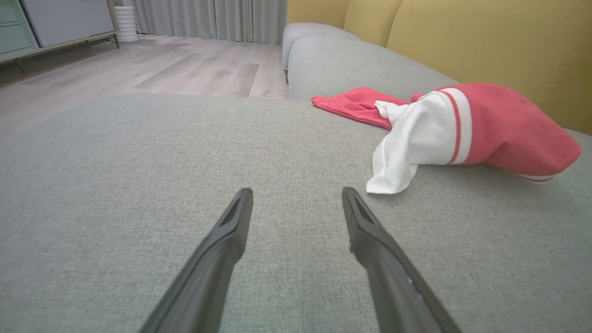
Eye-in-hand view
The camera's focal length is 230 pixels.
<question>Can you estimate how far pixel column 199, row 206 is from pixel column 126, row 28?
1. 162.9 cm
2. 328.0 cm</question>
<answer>2.</answer>
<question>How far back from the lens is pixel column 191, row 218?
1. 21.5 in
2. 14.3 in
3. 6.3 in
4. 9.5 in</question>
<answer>3.</answer>
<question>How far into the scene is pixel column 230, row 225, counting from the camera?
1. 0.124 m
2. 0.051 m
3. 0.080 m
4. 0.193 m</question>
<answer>3.</answer>
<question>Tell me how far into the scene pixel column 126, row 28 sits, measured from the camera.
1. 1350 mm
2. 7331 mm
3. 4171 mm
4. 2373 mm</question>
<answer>4.</answer>
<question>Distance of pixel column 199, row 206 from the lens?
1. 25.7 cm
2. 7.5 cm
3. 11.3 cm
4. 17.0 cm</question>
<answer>4.</answer>
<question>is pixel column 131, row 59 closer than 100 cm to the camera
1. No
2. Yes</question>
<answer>1.</answer>
